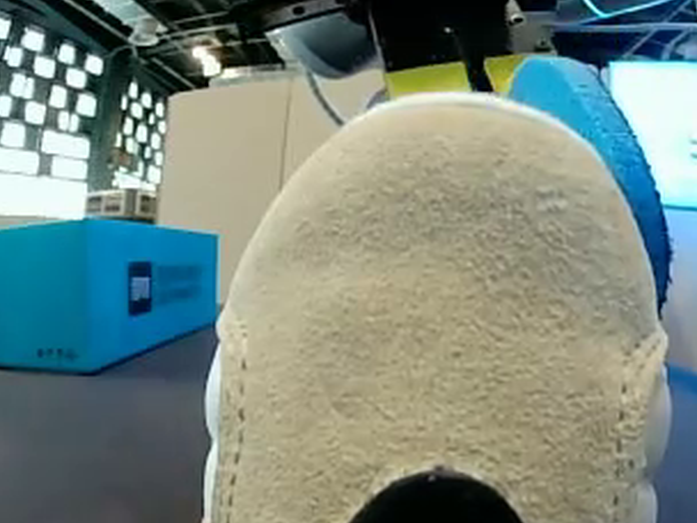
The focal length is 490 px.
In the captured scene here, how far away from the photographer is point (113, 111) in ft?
17.737

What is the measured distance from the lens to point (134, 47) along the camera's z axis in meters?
5.207

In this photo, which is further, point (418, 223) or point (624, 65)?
point (624, 65)

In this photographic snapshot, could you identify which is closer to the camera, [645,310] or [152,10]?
[645,310]

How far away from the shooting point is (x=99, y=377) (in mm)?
387

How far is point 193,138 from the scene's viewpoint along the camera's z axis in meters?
2.691

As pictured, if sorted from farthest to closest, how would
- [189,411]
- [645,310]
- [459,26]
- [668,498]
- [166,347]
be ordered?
[166,347] → [189,411] → [668,498] → [459,26] → [645,310]

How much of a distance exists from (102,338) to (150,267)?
0.124 m

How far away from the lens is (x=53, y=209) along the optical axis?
5055mm

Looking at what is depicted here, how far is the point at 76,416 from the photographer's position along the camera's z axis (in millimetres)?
287

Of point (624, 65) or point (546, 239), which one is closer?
point (546, 239)

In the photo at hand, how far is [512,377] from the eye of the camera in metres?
0.053

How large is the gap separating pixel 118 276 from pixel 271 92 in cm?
233.7

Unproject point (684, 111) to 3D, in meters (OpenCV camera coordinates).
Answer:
(1.299, -0.689, 1.563)

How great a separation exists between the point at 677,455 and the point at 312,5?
30.1 cm

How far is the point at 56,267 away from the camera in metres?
0.395

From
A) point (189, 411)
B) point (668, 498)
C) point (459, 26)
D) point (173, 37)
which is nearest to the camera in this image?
point (459, 26)

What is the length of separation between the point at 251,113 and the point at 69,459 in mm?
2596

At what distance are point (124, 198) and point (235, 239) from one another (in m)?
2.041

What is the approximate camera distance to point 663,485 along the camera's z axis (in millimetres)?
189

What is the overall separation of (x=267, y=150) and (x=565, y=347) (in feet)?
8.693

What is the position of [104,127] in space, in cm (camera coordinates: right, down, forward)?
(-306.0, -178.5, 538.0)

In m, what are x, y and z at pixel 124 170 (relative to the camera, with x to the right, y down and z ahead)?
(-2.729, -1.198, 5.434)
